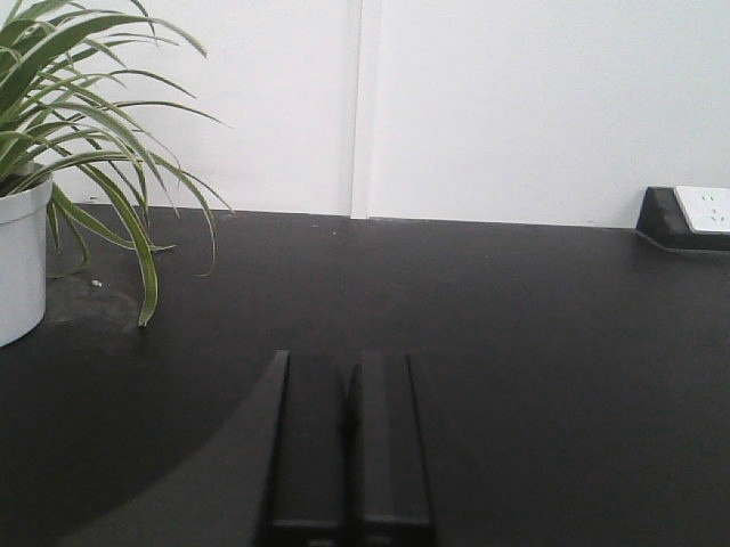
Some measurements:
Query: does pixel (616, 509) sit closer to the lens than pixel (307, 37) does
Yes or no?
Result: Yes.
Query: Report the depth value at pixel (444, 237).
Result: 31 inches.
Query: For this image, determine the depth of pixel (364, 37).
Result: 30 inches.
Query: what is distance between pixel (364, 37) and pixel (185, 239)
Result: 14 inches.
Query: Camera distance of pixel (185, 239)?
Result: 29 inches.
Query: Compute the depth of pixel (467, 203) in camera coordinates.
Result: 34 inches.
Query: the depth at pixel (697, 236)?
Result: 31 inches.
Query: Based on this photo, what's the distance between pixel (307, 37) and pixel (616, 509)?
Result: 26 inches.
